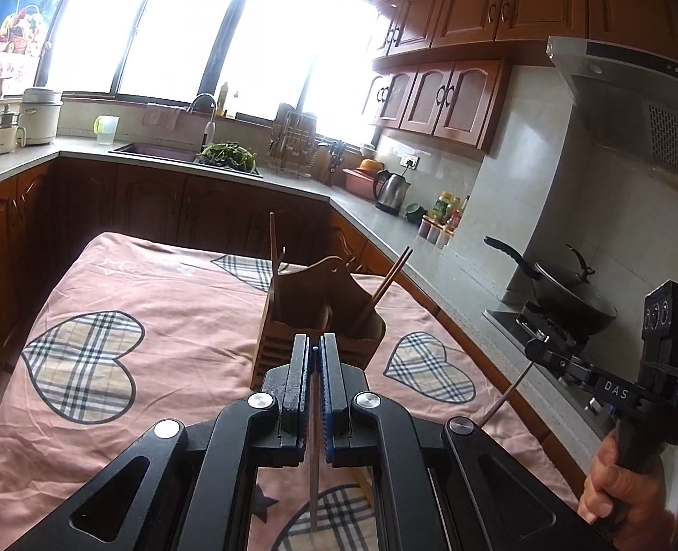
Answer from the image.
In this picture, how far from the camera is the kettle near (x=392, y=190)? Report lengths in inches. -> 65.3
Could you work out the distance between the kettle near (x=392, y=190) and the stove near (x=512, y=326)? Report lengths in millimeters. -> 1124
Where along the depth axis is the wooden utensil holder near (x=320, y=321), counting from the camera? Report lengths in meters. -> 0.379
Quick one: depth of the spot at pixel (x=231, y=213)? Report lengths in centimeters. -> 138.6
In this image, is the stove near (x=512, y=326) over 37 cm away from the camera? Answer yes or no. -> yes
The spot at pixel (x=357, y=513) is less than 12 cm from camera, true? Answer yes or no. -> no
